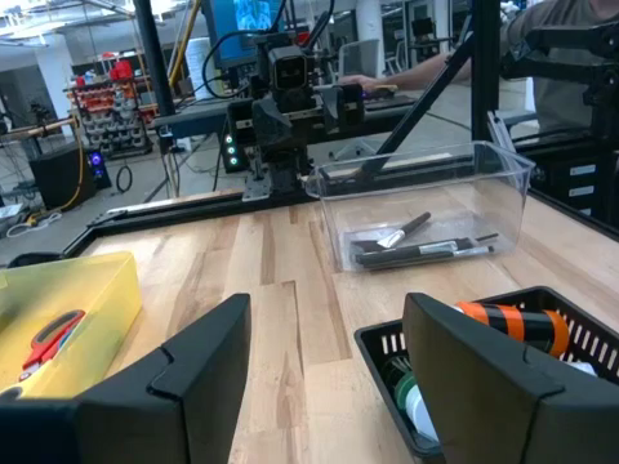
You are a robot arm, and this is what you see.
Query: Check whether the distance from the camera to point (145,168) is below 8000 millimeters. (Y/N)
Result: Y
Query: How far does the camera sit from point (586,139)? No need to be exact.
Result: ~781 millimeters
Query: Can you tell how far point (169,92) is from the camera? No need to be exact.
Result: ~1220 millimeters
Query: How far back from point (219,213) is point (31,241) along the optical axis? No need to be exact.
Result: ~2835 millimeters
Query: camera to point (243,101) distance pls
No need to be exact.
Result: ~545 millimeters
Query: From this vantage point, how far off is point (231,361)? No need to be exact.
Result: ~82 millimeters
